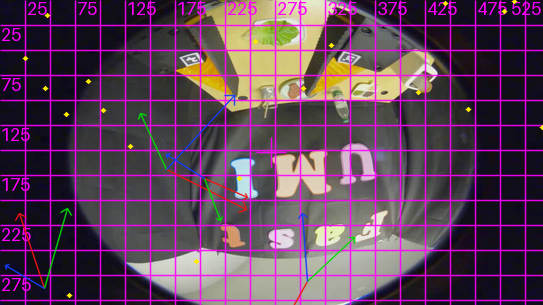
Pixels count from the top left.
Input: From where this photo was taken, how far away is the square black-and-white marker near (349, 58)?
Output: approximately 5.8cm
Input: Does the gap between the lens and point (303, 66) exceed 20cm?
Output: yes
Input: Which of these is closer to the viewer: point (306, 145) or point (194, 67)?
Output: point (194, 67)
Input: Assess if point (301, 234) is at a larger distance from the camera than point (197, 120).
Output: no
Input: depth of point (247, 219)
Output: approximately 91.4cm
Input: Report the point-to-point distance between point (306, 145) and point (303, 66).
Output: approximately 58.8cm
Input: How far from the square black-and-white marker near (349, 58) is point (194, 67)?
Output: approximately 11.0cm
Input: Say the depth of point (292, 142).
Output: approximately 93.7cm
